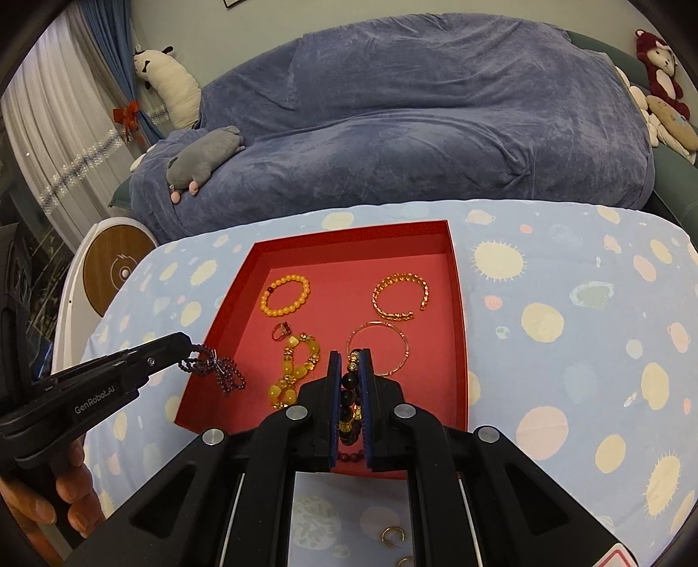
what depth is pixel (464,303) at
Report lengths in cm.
About 25 cm
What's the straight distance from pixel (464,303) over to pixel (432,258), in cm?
About 7 cm
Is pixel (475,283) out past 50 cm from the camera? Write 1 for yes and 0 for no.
0
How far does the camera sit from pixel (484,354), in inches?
About 8 in
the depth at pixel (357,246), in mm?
About 315 mm
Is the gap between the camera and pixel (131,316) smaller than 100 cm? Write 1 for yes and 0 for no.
1
